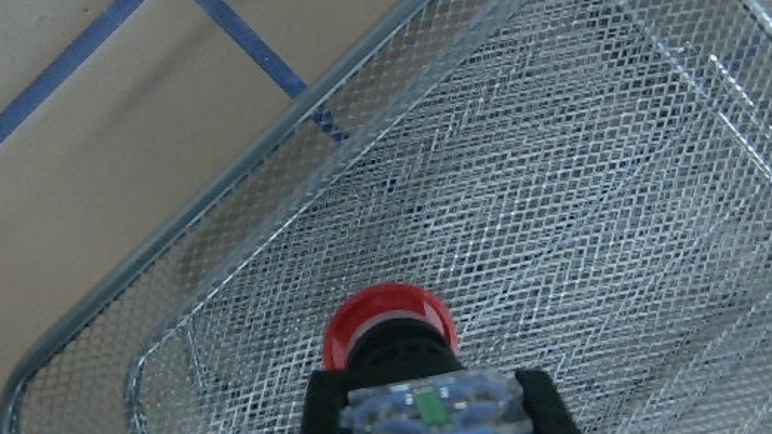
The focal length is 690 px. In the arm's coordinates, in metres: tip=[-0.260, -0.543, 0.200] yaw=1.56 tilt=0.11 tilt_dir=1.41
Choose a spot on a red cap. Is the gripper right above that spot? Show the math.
Red cap: at (393, 299)
Spot straight below the gripper: (428, 410)
Gap right in the picture: about -0.003 m
Gap up in the picture: about 0.014 m
Picture right, in the arm's axes = (cos(yaw), sin(yaw)) = (cos(1.56), sin(1.56)) = (0.011, 1.000)
Picture up, in the arm's axes = (-sin(yaw), cos(yaw)) = (-1.000, 0.011)
Move = gap right * picture right + gap up * picture up = -0.003 * (0.011, 1.000) + 0.014 * (-1.000, 0.011) = (-0.014, -0.003) m
Target = tip + move = (-0.260, -0.543) + (-0.014, -0.003) = (-0.274, -0.546) m
Distance to move = sqrt((-0.014)^2 + (-0.003)^2) = 0.014 m
Lined up (within 0.02 m)? 0.014 < 0.02, so yes
